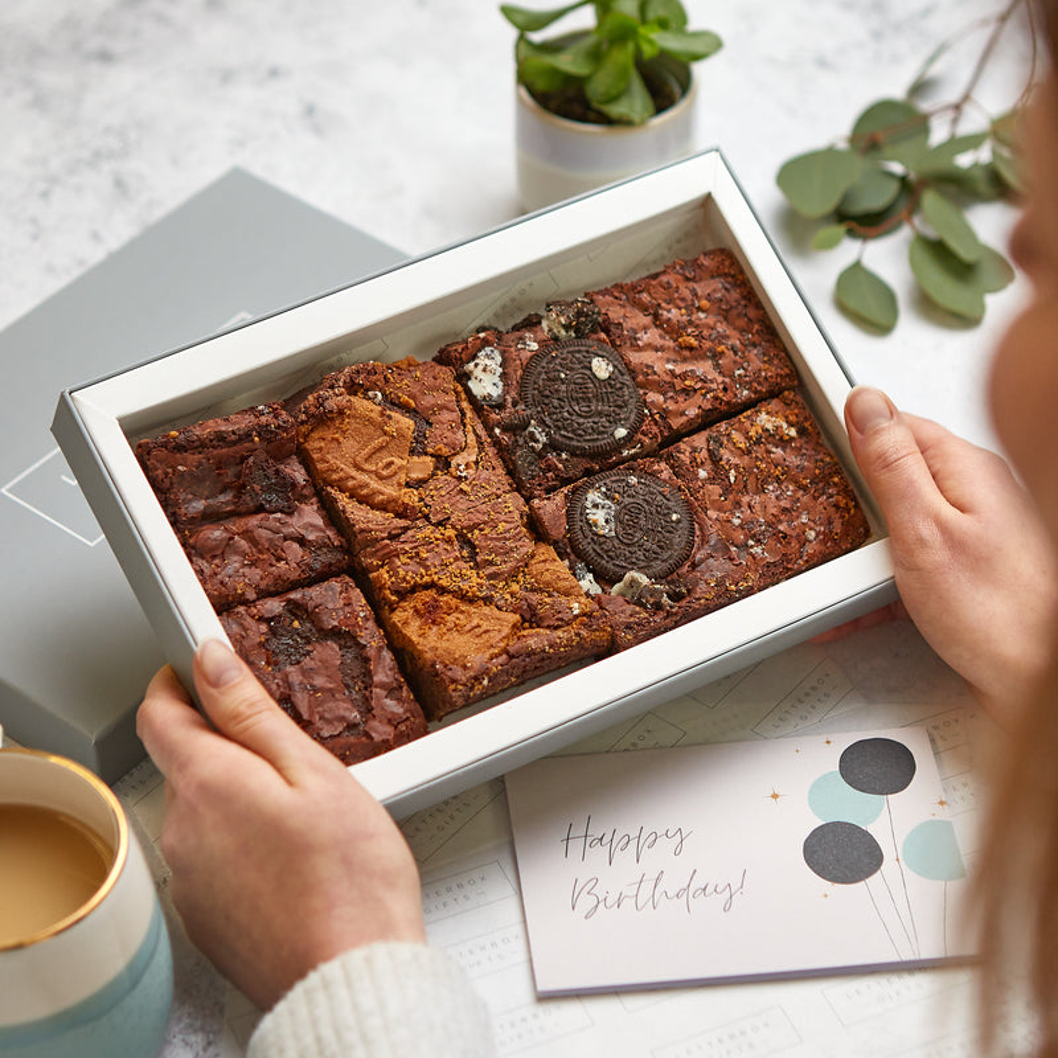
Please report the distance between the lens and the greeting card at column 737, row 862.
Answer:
0.650 meters
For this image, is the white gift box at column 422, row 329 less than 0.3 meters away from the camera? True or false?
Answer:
false
